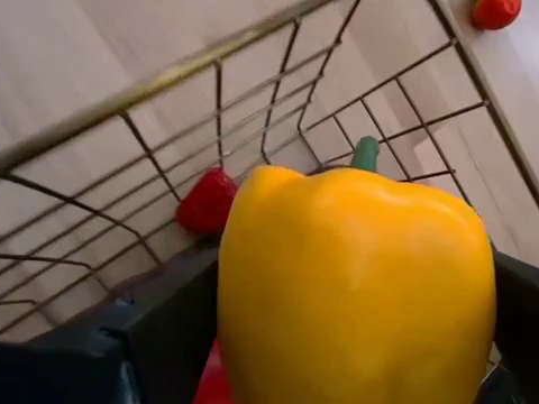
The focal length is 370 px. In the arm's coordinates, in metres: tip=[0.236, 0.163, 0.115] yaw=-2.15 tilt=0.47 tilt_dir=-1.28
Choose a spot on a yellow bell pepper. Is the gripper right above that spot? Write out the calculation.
Yellow bell pepper: at (355, 286)
Where the gripper would land: (358, 263)
Error right in the image: about -0.016 m
Error up in the image: about 0.003 m
Image right, in the arm's axes = (cos(yaw), sin(yaw)) = (cos(-2.15), sin(-2.15)) = (-0.547, -0.837)
Image up, in the arm's axes = (-sin(yaw), cos(yaw)) = (0.837, -0.547)
Move = error right * image right + error up * image up = -0.016 * (-0.547, -0.837) + 0.003 * (0.837, -0.547) = (0.011, 0.012) m
Goal = tip + move = (0.236, 0.163) + (0.011, 0.012) = (0.247, 0.175) m
Distance to move = sqrt(0.011^2 + 0.012^2) = 0.016 m
Lined up (within 0.02 m)? 0.016 < 0.02, so yes
